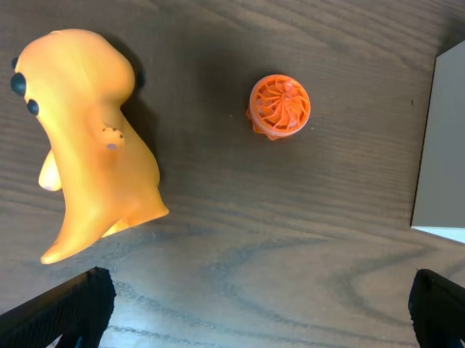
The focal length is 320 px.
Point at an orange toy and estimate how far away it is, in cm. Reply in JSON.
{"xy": [73, 80], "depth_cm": 18.8}
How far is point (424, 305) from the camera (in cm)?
8.7
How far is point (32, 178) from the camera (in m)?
0.228
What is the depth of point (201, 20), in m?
0.276
